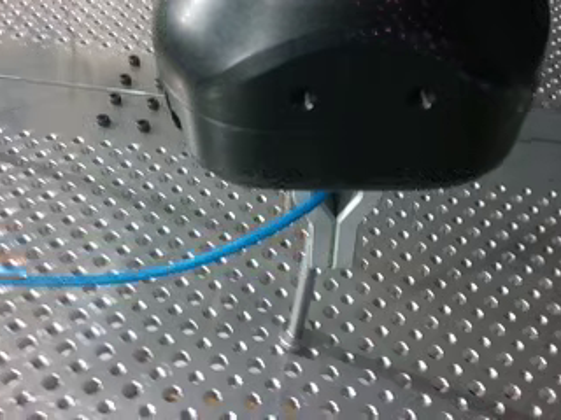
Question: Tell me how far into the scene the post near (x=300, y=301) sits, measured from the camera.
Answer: The post near (x=300, y=301) sits about 27.0 centimeters away.

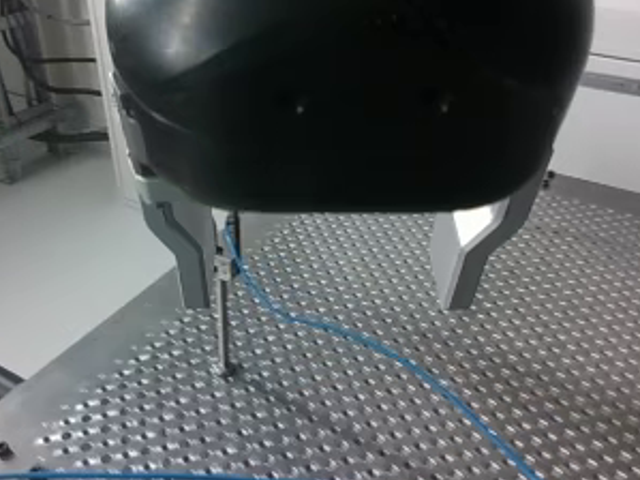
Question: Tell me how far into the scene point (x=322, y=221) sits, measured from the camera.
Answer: Point (x=322, y=221) sits about 74.5 centimeters away.

